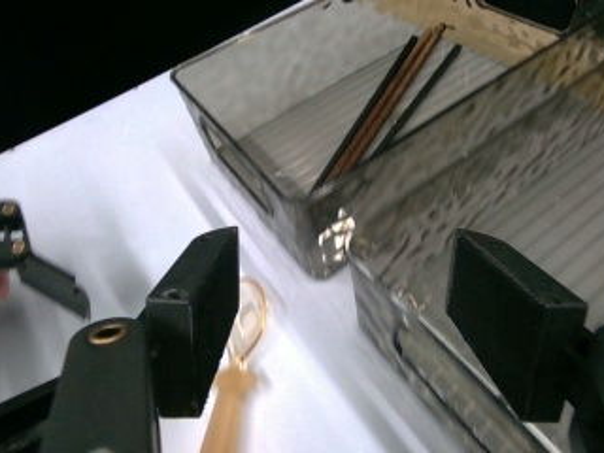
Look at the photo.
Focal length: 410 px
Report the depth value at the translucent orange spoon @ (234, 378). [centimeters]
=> ~21.0 centimeters
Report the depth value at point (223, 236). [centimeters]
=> ~9.6 centimeters
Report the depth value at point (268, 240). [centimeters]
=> ~27.1 centimeters
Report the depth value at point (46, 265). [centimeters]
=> ~20.7 centimeters
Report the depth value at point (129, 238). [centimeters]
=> ~29.3 centimeters
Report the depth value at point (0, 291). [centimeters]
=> ~22.4 centimeters
